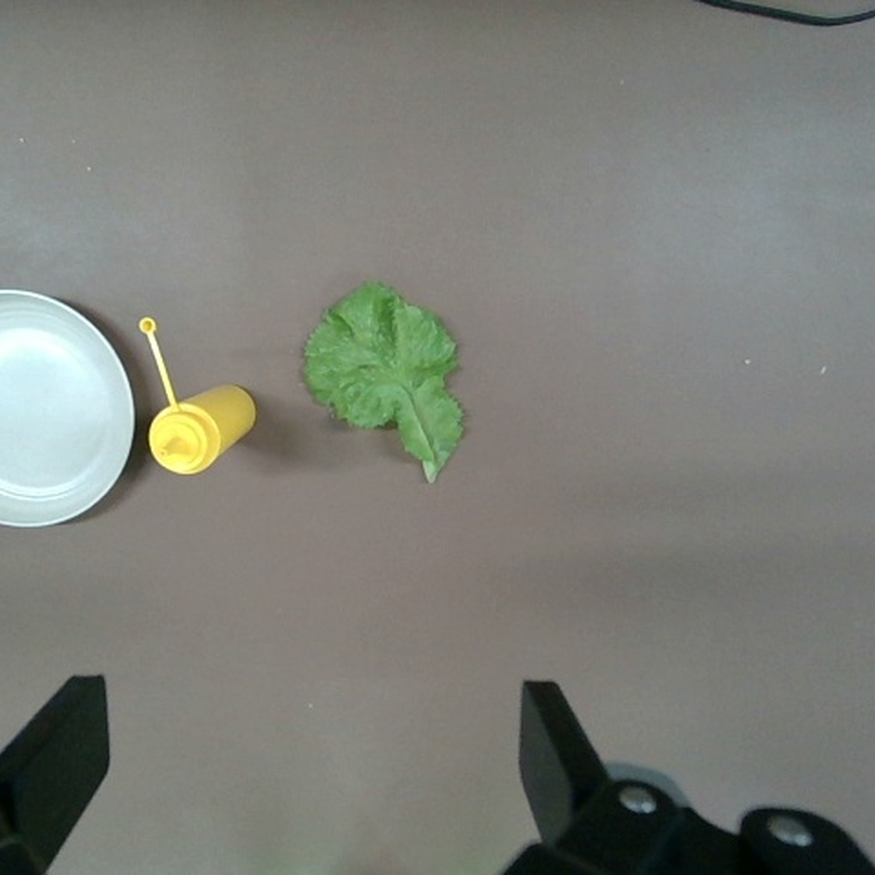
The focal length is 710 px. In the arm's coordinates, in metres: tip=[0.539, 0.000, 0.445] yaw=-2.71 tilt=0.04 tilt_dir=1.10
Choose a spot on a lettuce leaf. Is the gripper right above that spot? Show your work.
Lettuce leaf: at (381, 354)
Where the gripper would land: (364, 438)
Error right in the image ≈ 0.015 m
Error up in the image ≈ 0.071 m
Image right, in the arm's axes = (cos(yaw), sin(yaw)) = (cos(-2.71), sin(-2.71)) = (-0.908, -0.418)
Image up, in the arm's axes = (-sin(yaw), cos(yaw)) = (0.418, -0.908)
Move = error right · image right + error up · image up = 0.015 · (-0.908, -0.418) + 0.071 · (0.418, -0.908) = (0.016, -0.071) m
Target = tip + move = (0.539, 0.000) + (0.016, -0.071) = (0.555, -0.071) m
Length of the move = √(0.016² + (-0.071)²) = 0.073 m
Lined up (within 0.02 m)? 0.073 ≥ 0.02, so no
